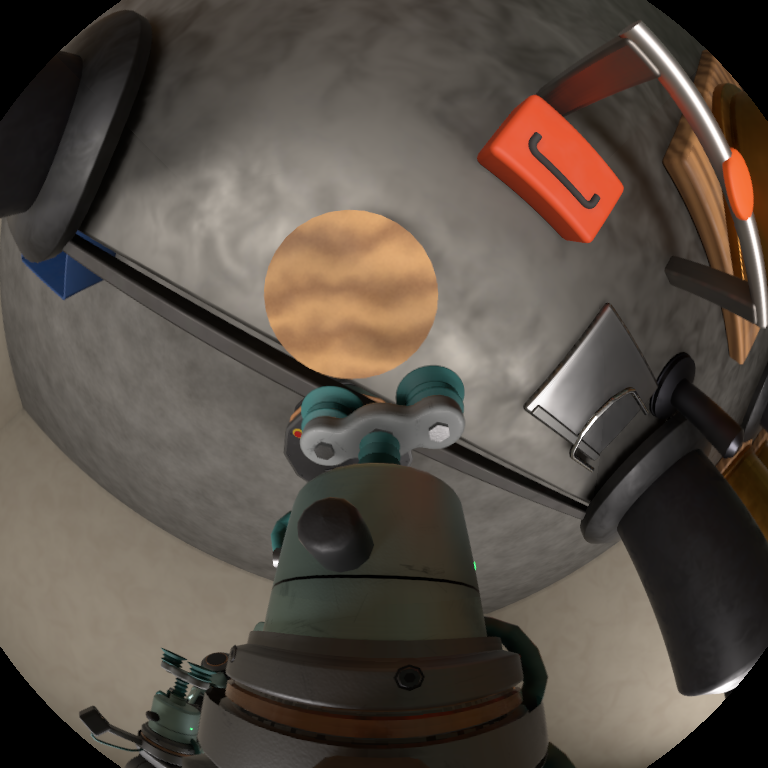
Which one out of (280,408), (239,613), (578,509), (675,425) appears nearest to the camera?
(675,425)

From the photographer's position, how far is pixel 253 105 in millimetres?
160

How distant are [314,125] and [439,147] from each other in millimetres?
121

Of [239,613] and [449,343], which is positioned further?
[239,613]

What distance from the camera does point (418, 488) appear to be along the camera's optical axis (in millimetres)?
62

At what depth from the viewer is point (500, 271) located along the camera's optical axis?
0.254 m

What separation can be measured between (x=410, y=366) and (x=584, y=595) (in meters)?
4.731

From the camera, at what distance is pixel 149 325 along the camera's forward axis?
1099mm

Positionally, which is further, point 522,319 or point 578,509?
point 578,509

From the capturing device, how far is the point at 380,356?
0.216m

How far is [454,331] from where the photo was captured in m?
0.288

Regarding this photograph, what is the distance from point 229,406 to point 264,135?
141.1 centimetres

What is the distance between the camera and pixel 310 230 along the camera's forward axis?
168 mm

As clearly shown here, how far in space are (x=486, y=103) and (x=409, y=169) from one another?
0.117 meters

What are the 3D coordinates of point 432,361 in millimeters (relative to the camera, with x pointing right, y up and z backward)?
(54, 25, -306)

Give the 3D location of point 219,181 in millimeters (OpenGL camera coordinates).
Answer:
(-171, 210, -201)

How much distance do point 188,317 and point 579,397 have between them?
487 millimetres

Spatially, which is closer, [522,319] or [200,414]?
[522,319]

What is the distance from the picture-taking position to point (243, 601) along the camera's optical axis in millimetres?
2256

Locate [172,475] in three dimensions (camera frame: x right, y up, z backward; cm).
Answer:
(-168.0, -72.7, -170.1)

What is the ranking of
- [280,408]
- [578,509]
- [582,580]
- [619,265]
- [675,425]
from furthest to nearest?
[582,580]
[280,408]
[578,509]
[675,425]
[619,265]

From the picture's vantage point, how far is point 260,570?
2.522 m

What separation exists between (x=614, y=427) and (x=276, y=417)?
1391 millimetres
